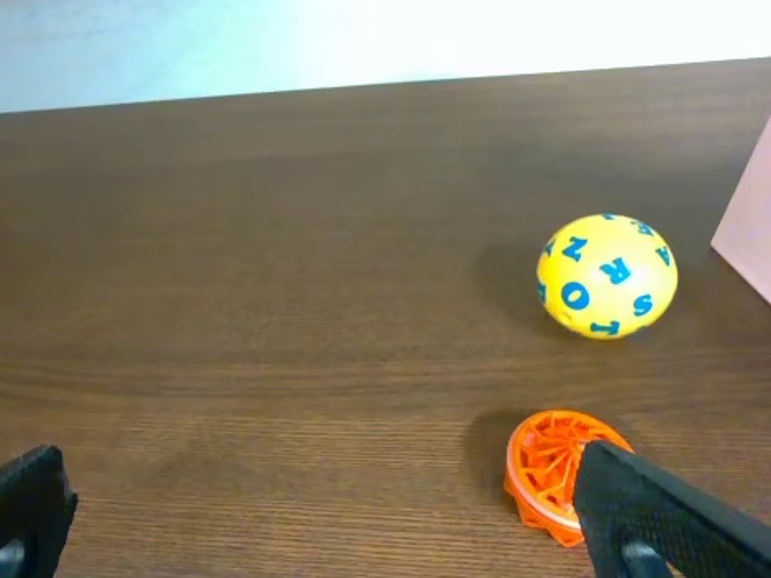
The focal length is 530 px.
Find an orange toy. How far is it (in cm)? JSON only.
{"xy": [553, 432], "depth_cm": 22.7}
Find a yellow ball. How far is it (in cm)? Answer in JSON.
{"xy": [606, 263], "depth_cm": 25.3}
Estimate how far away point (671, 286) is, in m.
0.258
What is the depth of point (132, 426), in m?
0.282
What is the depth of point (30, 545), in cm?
8.3
